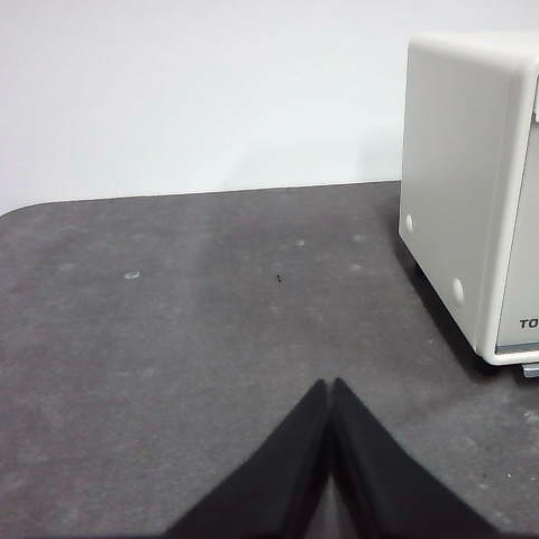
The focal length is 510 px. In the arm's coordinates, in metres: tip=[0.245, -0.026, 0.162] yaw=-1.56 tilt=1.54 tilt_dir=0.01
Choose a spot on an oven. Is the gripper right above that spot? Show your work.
Oven: pixel (456, 168)
Spot straight below the gripper: below the picture
Offset right in the picture ≈ 0.082 m
Offset up in the picture ≈ 0.230 m
Picture right, in the arm's axes = (cos(yaw), sin(yaw)) = (cos(-1.56), sin(-1.56)) = (0.011, -1.000)
Picture up, in the arm's axes = (-sin(yaw), cos(yaw)) = (1.000, 0.011)
Move = offset right * picture right + offset up * picture up = 0.082 * (0.011, -1.000) + 0.230 * (1.000, 0.011) = (0.231, -0.079) m
Target = tip + move = (0.245, -0.026) + (0.231, -0.079) = (0.476, -0.105) m
Length of the move = sqrt(0.231^2 + (-0.079)^2) = 0.244 m
Lined up (within 0.02 m)? 0.244 >= 0.02, so no
